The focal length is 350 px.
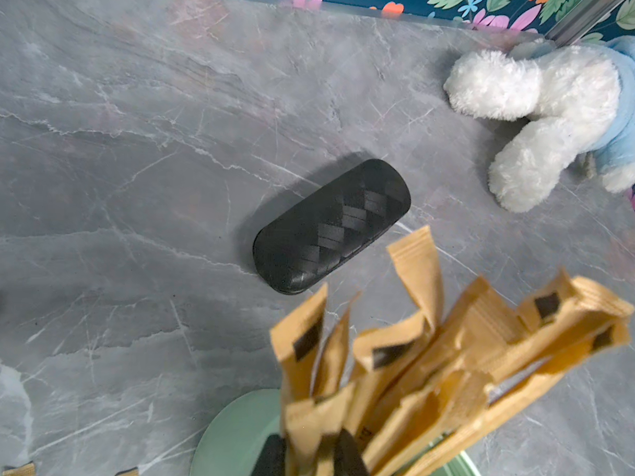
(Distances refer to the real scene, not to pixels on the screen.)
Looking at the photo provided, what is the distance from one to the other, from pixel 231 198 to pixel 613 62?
43.9 centimetres

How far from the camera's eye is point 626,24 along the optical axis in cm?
56.2

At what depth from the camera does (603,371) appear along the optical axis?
387 millimetres

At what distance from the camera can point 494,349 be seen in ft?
0.266

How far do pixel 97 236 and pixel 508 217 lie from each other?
41.6cm

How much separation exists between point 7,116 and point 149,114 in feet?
0.314

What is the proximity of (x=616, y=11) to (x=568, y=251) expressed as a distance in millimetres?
413

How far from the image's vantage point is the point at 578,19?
1.931 feet

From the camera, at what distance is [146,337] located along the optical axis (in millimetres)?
241

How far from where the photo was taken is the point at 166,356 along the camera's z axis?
0.241m

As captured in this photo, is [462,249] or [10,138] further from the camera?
[462,249]

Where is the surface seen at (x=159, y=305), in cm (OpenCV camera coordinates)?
(-11.4, 4.6, 25.1)

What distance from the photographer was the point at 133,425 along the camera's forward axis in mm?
222

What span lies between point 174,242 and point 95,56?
0.167 metres

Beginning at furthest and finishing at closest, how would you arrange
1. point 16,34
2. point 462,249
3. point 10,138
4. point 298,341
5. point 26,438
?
point 462,249
point 16,34
point 10,138
point 26,438
point 298,341

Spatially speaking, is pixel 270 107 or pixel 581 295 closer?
pixel 581 295

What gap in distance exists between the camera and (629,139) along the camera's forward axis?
1.387 ft

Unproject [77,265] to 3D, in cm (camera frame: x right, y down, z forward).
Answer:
(-16.6, 1.9, 24.1)

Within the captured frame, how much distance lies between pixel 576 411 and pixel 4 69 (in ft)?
1.920

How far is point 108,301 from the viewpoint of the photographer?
241 mm

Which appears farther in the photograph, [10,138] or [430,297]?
[10,138]

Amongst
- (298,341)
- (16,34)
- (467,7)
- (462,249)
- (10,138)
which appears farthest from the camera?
(467,7)

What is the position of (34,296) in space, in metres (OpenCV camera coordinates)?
(-0.185, 0.036, 0.227)
